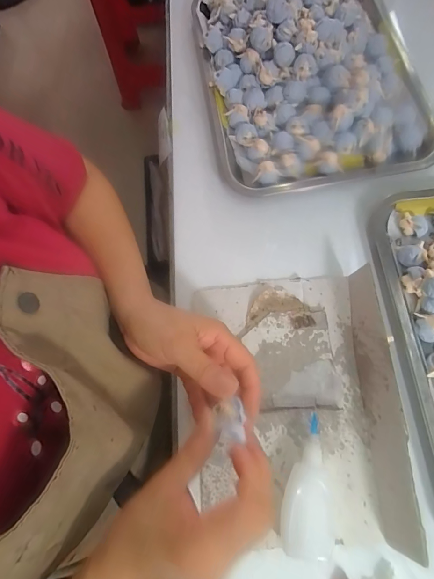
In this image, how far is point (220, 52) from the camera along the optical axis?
16.16 inches

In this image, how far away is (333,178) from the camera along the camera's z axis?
35.9 centimetres

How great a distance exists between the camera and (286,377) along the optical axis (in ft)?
1.05

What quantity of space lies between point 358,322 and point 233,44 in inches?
14.66

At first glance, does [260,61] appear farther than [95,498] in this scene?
Yes

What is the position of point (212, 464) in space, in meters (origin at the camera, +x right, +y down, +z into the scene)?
(-0.001, 0.158, 0.311)

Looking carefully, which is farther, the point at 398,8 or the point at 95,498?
the point at 398,8

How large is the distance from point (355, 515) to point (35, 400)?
0.27 m

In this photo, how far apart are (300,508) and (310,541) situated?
2.3cm

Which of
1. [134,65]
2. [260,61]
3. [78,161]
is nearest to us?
[78,161]

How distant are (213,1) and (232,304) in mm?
425

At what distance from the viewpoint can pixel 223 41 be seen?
0.41 m

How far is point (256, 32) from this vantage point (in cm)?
37.9

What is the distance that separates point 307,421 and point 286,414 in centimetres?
2.1

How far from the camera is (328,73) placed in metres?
0.38

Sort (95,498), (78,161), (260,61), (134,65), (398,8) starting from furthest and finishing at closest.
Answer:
(134,65), (398,8), (260,61), (78,161), (95,498)

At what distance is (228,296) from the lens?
0.35m

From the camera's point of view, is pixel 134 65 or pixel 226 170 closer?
pixel 226 170

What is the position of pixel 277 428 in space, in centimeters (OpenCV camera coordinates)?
(6.0, 12.9, 31.1)

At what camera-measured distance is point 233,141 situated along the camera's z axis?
1.289 feet

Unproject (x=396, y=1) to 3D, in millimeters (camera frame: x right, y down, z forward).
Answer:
(308, -489, 508)

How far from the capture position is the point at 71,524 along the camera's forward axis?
25.8cm

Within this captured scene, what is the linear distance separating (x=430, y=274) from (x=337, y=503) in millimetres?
223
